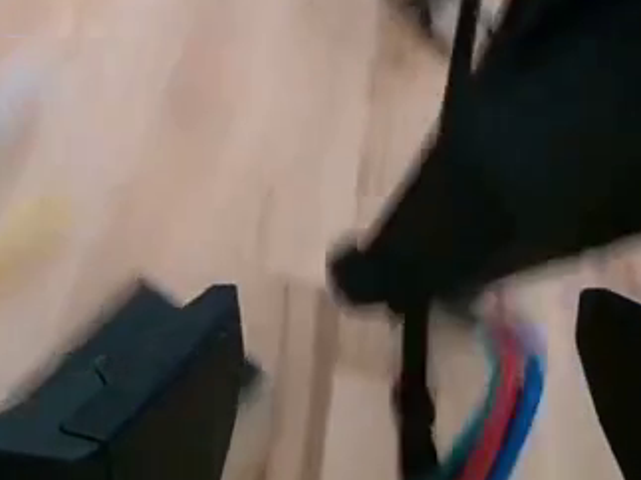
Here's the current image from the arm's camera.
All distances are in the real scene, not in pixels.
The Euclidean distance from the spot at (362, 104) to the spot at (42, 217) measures 0.152m.
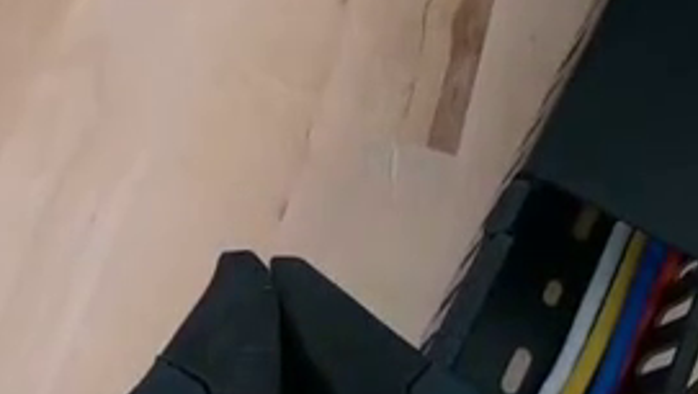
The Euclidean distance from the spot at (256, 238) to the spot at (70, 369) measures 0.063m.
